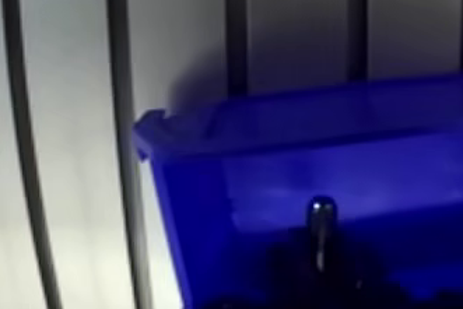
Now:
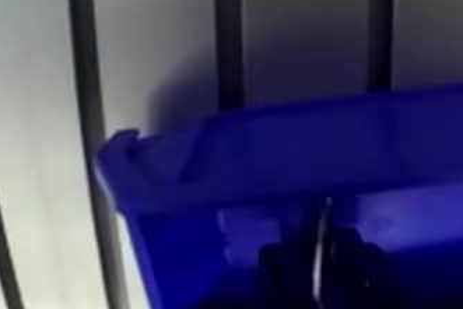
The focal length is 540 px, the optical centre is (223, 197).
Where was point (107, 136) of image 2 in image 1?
[136, 118]
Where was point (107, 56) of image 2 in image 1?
[137, 52]
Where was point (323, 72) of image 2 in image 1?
[312, 65]
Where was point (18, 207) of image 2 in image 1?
[56, 179]
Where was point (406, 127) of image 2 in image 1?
[375, 103]
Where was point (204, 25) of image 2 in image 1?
[217, 28]
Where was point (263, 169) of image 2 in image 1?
[266, 130]
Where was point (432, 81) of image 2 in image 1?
[401, 73]
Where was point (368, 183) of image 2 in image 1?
[343, 136]
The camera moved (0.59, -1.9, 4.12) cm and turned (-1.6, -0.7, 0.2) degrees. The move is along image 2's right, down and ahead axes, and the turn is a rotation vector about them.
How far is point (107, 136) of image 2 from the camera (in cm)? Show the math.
Same point in image 1: (136, 118)
Lens distortion: small
With the camera's turn undone = (136, 118) rotated by (1.6, 0.7, -0.2) degrees = (142, 103)
Disparity in x = 142 - 107 = 35 px
Pixels from centre = 142 - 223 = -81 px
Depth = (focal length * move right - pixels from centre * move ahead) / disparity = (540 * 0.59 - (-81) * 4.12) / 35 = (318.6 - (-333.72)) / 35 = 652.32 / 35 = 18.6 cm
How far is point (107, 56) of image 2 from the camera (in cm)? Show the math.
Same point in image 1: (137, 52)
Lens distortion: too large to triangulate
Depth by eye: about 17.7 cm
